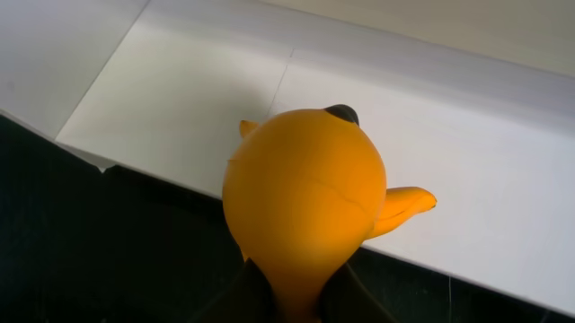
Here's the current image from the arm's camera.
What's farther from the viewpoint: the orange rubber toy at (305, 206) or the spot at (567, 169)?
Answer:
the spot at (567, 169)
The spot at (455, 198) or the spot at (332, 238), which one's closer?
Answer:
The spot at (332, 238) is closer.
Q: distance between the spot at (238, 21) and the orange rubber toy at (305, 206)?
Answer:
Just about 254mm.
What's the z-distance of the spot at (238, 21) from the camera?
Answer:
I'd say 277mm.
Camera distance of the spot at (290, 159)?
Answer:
79mm, roughly.
